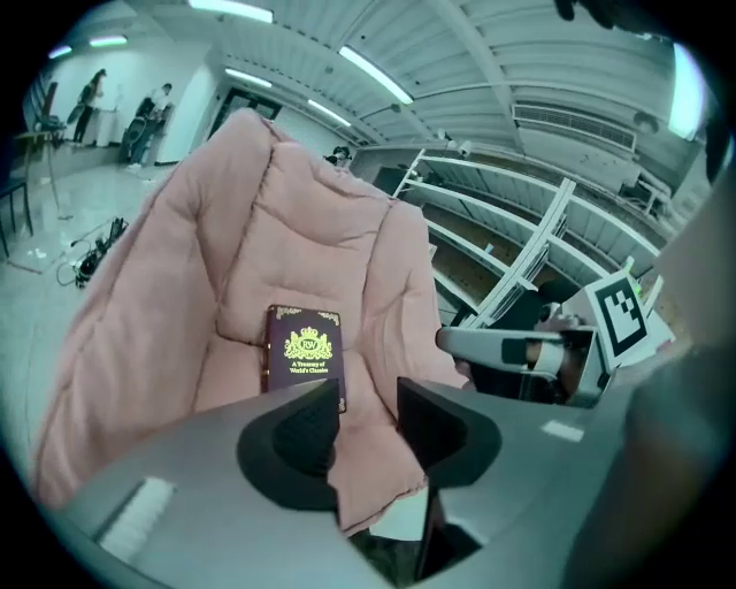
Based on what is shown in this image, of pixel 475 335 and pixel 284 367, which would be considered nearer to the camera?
pixel 475 335

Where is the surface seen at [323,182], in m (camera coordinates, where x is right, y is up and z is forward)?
(-0.108, 0.278, 0.386)

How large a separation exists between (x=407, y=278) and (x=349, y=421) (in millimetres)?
373

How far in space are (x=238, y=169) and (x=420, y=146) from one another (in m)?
4.133

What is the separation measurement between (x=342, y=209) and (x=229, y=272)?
1.012 ft

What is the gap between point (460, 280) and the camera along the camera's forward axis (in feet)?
6.989

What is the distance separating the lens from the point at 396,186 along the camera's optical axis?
283.7cm

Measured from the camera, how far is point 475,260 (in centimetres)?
199.3

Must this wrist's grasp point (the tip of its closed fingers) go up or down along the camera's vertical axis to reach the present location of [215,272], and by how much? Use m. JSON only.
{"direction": "up", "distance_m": 0.094}

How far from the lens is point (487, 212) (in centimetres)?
148.9

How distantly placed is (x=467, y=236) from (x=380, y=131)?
13.810 feet

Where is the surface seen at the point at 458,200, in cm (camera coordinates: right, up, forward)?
(105.6, 107.2, 173.6)

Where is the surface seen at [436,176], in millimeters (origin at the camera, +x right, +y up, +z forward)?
(972, 1636, 2071)

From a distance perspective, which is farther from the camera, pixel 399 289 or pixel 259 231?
pixel 399 289

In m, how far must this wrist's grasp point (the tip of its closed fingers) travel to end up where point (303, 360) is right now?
0.262

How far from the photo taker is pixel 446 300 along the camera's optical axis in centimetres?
215.2

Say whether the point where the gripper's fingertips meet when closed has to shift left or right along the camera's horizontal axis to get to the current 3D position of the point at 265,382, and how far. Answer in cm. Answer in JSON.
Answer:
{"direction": "left", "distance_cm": 19.5}

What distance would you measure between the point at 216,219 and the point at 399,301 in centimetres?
44.3

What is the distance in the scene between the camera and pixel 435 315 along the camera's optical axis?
438mm

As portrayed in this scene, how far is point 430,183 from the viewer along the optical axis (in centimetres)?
207.1

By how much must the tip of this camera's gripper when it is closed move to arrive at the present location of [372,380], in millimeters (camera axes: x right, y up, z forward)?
(4, -154, 280)

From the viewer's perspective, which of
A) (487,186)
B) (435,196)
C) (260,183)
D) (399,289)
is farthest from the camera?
(435,196)

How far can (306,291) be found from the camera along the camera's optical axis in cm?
43.1

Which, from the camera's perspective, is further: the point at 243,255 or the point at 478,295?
the point at 478,295

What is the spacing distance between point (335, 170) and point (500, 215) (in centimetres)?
159.1

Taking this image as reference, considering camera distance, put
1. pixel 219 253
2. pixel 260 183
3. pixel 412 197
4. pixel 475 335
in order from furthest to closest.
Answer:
pixel 412 197 → pixel 260 183 → pixel 219 253 → pixel 475 335

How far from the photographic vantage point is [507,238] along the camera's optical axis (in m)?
1.668
